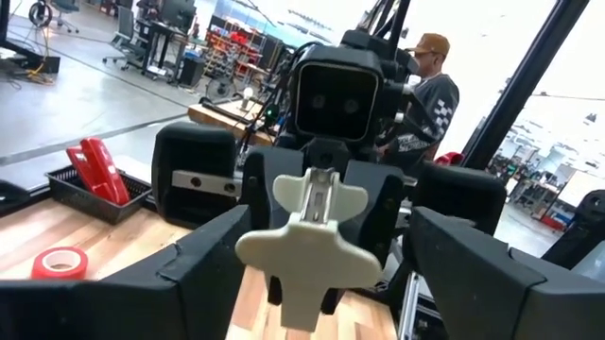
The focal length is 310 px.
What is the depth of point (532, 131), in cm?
389.7
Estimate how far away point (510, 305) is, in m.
0.062
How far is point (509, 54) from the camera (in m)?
3.828
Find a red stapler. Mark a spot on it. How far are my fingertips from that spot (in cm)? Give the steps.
Where the fingertips would meet: at (333, 225), depth: about 11.0 cm
Red stapler: at (89, 156), depth: about 59.9 cm
Ahead = object depth - fingertip depth = 59.9 - 11.0 = 48.9 cm
Right of the fingertips: about -43.6 cm
Down from the fingertips: about -5.1 cm
Straight-line distance = sqrt(ahead^2 + right^2 + down^2) = sqrt(48.9^2 + (-43.6)^2 + (-5.1)^2) = 65.7 cm
